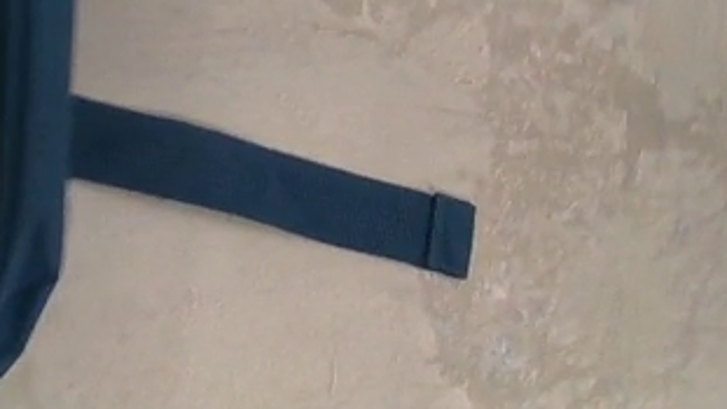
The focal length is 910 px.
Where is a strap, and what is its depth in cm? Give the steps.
Pixel: (272, 192)
Edge pixels: (261, 222), (279, 152)
Size in the image = sqrt((279 - 261)^2 + (222 - 152)^2) = 72 px
Real size ≈ 2.2 cm
Distance from the camera = focal length * real size / size in the image = 910 * 2.2 / 72 = 27.8 cm
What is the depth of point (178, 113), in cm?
27.2
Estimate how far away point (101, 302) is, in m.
0.250
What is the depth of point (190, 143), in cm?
26.8
